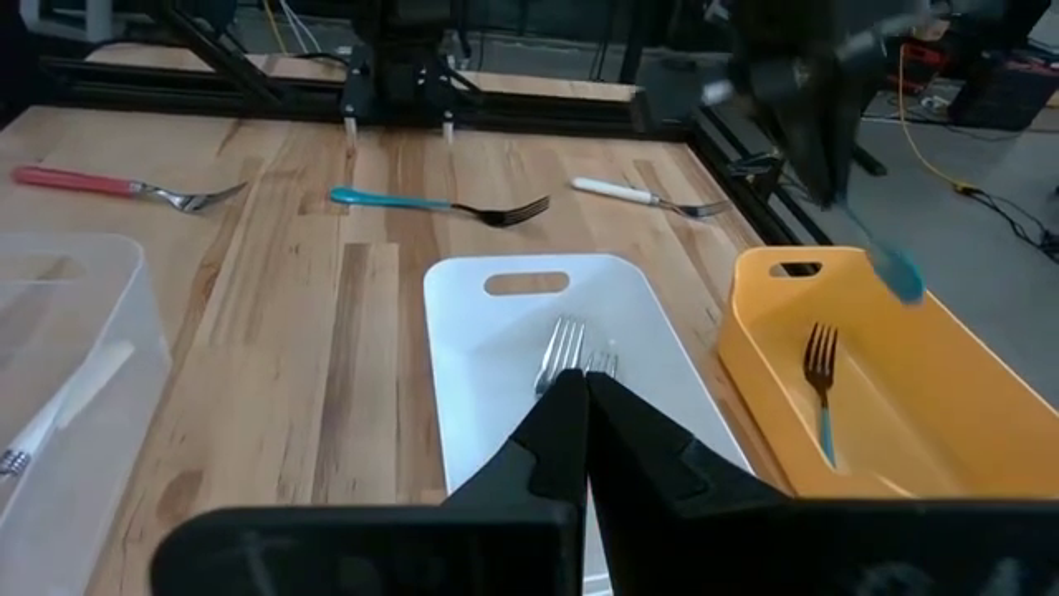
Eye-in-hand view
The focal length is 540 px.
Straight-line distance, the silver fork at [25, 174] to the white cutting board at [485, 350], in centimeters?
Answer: 42.3 cm
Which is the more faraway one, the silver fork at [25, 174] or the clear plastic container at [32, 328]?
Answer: the silver fork
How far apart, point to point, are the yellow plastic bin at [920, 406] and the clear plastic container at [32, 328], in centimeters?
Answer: 59.5 cm
